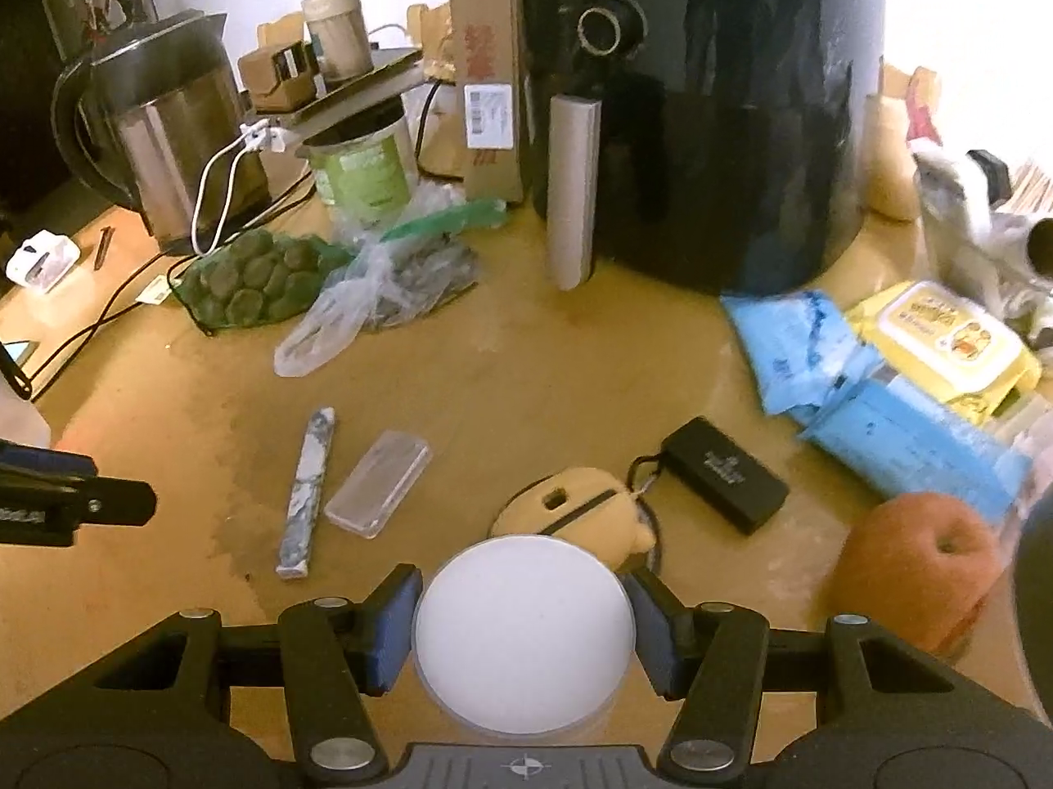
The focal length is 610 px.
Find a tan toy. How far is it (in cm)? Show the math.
Position in the image: (588, 508)
Edge pixels: (517, 495), (653, 533)
Size in pixels = √((653 − 517)² + (533 − 495)²) = 141 px
True size ≈ 6.6 cm
Depth = focal length × true size ÷ size in pixels = 610 × 6.6 ÷ 141 = 28.6 cm
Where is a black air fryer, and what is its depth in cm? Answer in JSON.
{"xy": [706, 29], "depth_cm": 29.1}
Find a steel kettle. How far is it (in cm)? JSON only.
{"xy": [161, 84], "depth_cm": 47.0}
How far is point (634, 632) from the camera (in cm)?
12.3
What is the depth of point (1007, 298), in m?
0.299
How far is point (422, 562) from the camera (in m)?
0.312
